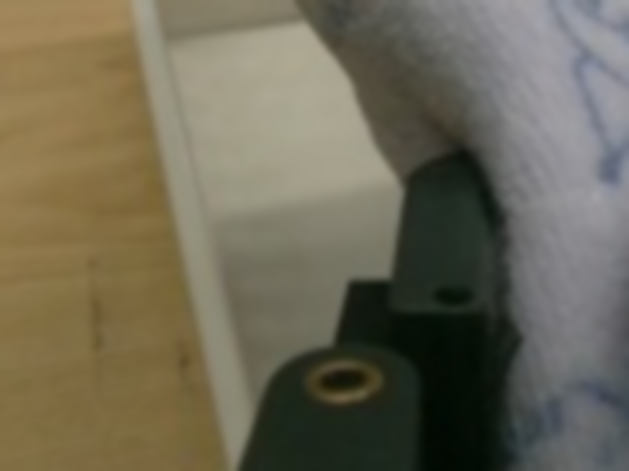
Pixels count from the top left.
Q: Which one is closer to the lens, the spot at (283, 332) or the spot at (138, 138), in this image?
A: the spot at (283, 332)
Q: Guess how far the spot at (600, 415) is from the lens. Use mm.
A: 87 millimeters
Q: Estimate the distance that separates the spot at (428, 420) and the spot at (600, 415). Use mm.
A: 19 millimeters
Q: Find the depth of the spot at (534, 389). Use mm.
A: 88 millimeters
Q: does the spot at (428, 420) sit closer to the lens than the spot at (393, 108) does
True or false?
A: true
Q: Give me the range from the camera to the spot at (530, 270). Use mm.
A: 90 millimeters
